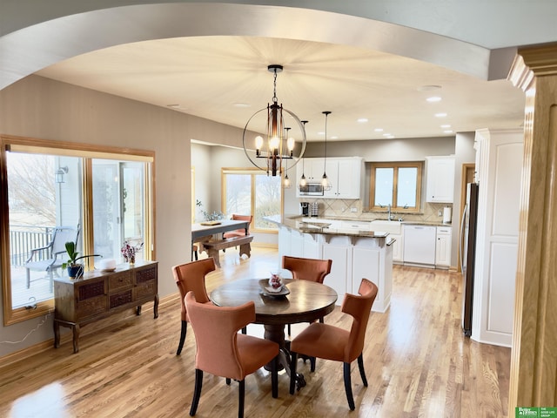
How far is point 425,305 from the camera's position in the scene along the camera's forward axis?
5.33m

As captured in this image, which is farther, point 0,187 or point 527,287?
point 0,187

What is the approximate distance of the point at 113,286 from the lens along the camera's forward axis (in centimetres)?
411

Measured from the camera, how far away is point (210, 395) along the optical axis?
3004 millimetres

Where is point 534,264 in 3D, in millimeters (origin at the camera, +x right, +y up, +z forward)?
(892, -192, 1282)

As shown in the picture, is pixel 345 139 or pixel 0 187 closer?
pixel 0 187

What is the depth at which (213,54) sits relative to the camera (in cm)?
291

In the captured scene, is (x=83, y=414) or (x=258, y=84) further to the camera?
(x=258, y=84)

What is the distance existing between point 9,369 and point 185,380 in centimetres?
166

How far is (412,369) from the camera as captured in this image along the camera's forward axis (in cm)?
347

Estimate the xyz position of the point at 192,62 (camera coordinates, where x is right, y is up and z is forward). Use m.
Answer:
(-0.72, 1.24, 3.10)

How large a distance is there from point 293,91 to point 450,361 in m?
3.22

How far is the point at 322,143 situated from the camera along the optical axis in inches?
358

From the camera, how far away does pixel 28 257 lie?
3.76 meters

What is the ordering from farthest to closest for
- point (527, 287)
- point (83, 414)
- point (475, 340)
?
point (475, 340)
point (83, 414)
point (527, 287)

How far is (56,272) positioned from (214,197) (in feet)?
21.6

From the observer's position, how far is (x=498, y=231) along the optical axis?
3.86 meters

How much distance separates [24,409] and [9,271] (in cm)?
131

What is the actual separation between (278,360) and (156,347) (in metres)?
1.48

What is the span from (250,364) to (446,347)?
2.43m

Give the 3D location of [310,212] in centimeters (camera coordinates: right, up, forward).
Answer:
(80, -10, 922)

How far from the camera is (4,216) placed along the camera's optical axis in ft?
11.1

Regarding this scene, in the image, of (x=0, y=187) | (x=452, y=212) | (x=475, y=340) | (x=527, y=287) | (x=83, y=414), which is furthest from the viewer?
(x=452, y=212)
